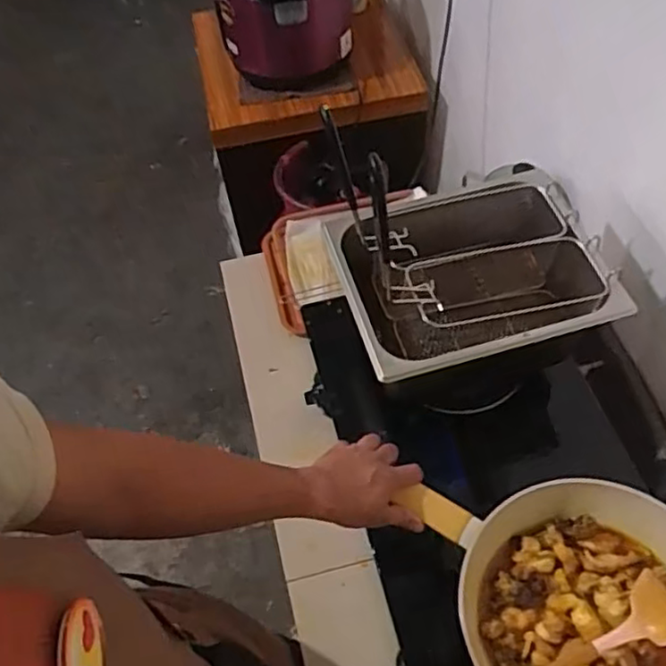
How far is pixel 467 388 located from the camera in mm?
927

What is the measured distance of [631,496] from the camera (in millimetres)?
740

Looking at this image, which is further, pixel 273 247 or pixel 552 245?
pixel 273 247

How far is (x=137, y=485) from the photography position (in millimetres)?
502

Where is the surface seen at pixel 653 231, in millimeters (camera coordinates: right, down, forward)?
(458, -145, 942)

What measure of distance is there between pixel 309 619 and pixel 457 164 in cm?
112.4

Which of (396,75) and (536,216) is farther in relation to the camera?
(396,75)

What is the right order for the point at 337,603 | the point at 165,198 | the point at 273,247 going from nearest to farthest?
1. the point at 337,603
2. the point at 273,247
3. the point at 165,198

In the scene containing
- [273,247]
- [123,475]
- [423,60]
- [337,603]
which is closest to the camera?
[123,475]

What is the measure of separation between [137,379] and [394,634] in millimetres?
1249

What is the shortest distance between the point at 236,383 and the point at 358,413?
89.6 centimetres

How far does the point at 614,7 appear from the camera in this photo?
1.301 meters

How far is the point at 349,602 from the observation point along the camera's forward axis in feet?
2.850

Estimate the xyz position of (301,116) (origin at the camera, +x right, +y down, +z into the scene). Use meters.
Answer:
(-0.072, -0.497, 1.534)

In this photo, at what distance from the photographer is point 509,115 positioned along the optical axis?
4.913ft

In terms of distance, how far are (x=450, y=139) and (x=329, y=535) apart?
3.359ft

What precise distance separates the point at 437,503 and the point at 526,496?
0.340 ft

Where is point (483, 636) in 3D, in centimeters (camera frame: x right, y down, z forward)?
(16.3, 32.9, 69.5)

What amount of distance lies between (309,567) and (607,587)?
399 mm

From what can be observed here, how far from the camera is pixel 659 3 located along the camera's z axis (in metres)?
1.263

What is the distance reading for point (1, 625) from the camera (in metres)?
0.260

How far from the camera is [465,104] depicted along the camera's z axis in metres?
1.528
